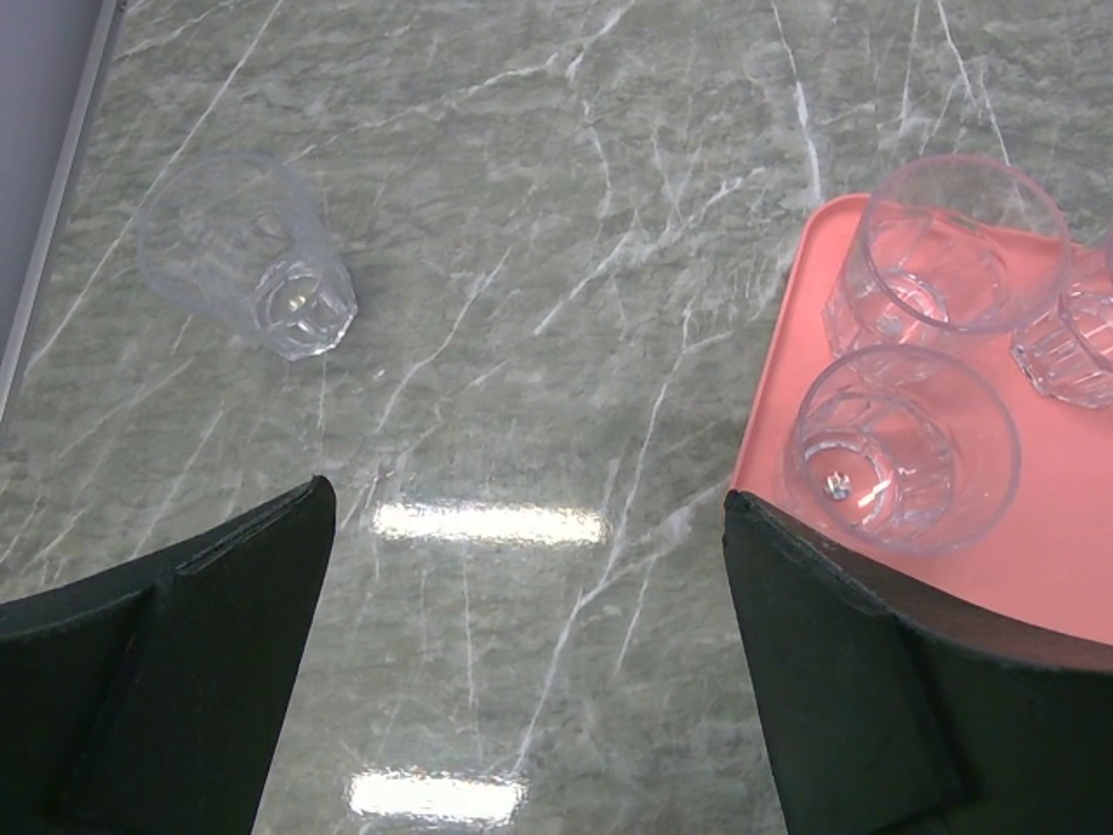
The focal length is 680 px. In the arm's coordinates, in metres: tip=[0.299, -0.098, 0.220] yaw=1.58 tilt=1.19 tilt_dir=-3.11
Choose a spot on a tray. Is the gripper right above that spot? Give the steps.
Tray: at (1040, 569)
Going straight down, the gripper lands at: (565, 580)
Offset right in the picture ≈ 0.231 m
Offset up in the picture ≈ 0.007 m
Picture right, in the arm's axes = (cos(yaw), sin(yaw)) = (cos(1.58), sin(1.58)) = (-0.009, 1.000)
Picture up, in the arm's axes = (-sin(yaw), cos(yaw)) = (-1.000, -0.009)
Move = offset right × picture right + offset up × picture up = 0.231 × (-0.009, 1.000) + 0.007 × (-1.000, -0.009) = (-0.009, 0.231) m
Target = tip + move = (0.299, -0.098) + (-0.009, 0.231) = (0.290, 0.133) m
Distance to move = √((-0.009)² + 0.231²) = 0.231 m
Lined up (within 0.02 m)? 0.231 ≥ 0.02, so no
